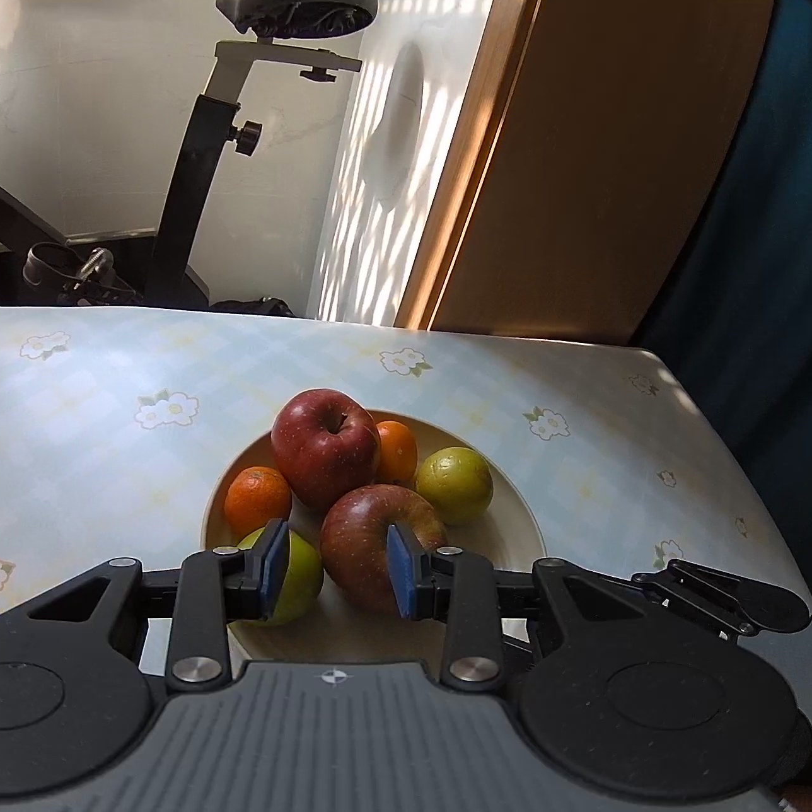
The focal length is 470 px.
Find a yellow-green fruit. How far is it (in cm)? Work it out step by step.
Location: (454, 477)
Opposite edges: (432, 454), (483, 512)
Apparent size = sqrt((483 - 432)^2 + (512 - 454)^2) = 77 px
Actual size: about 4.6 cm
Distance from the camera = focal length * actual size / apparent size = 470 * 4.6 / 77 = 28.1 cm
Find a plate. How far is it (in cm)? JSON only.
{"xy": [331, 633], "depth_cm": 22.5}
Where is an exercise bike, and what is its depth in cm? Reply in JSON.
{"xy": [139, 270], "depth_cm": 69.4}
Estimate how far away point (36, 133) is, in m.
0.681
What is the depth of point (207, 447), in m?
0.299
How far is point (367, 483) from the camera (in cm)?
24.8
